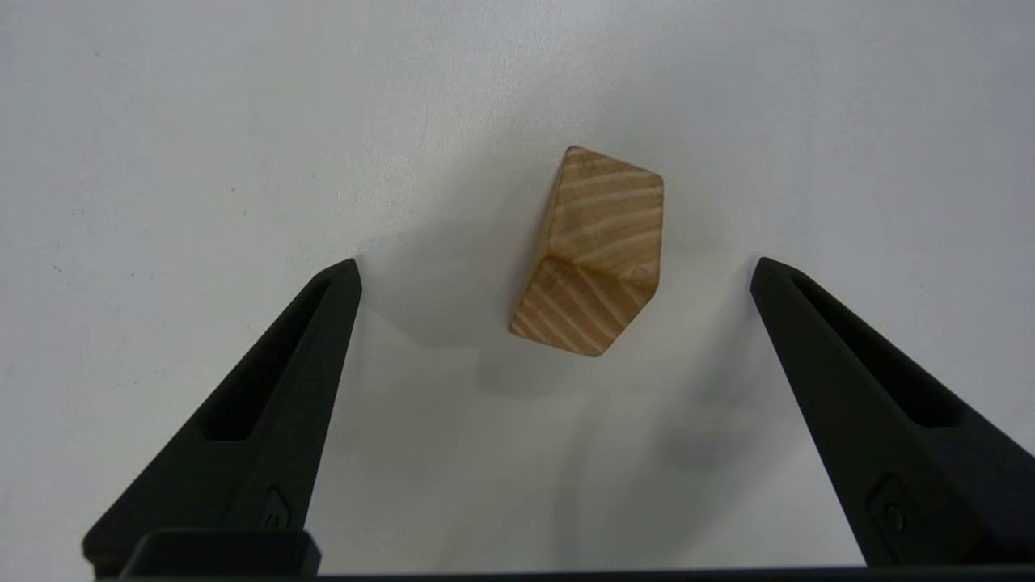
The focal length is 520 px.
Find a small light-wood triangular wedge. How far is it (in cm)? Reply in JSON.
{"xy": [590, 252], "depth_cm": 10.8}
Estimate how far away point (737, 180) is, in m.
0.127
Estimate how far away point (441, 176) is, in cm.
12.5
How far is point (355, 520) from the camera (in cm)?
14.3
